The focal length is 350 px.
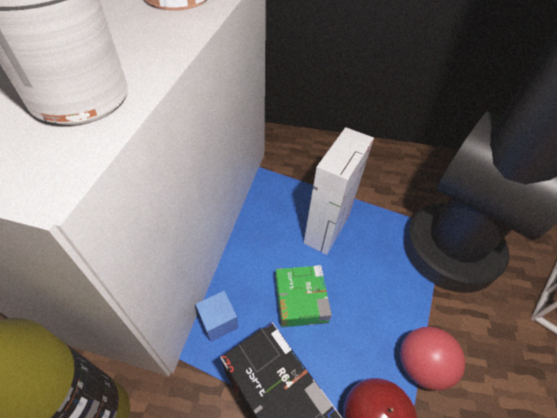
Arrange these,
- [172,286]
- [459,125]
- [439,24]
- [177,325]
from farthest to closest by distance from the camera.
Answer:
[459,125]
[439,24]
[177,325]
[172,286]

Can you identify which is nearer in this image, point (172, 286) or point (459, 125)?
point (172, 286)

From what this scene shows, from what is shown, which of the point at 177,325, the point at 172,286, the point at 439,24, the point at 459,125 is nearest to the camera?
the point at 172,286

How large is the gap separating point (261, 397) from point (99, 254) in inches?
8.26

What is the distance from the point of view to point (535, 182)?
1.154 feet

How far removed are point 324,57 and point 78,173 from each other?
63.5cm

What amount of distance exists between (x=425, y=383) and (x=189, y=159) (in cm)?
33.8

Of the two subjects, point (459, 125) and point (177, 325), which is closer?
point (177, 325)

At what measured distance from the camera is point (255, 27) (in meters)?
0.430

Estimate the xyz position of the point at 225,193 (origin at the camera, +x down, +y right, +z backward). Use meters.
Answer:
(-0.021, -0.070, -0.461)

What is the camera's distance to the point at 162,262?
1.030 feet

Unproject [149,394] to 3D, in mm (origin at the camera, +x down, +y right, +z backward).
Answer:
(211, -148, -397)

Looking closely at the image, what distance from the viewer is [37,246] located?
0.652 ft

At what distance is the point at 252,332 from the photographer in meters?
0.444

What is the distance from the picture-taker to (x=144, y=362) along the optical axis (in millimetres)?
382

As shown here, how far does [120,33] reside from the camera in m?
0.310

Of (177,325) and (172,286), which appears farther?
(177,325)

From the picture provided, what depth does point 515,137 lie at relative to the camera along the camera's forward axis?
0.331 metres

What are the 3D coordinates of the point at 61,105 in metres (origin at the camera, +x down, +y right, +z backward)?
(-0.063, -0.132, -0.212)

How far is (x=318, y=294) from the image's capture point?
1.476 feet

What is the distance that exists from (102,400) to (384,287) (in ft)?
1.179

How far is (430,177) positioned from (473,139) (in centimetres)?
26.5

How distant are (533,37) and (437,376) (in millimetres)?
618
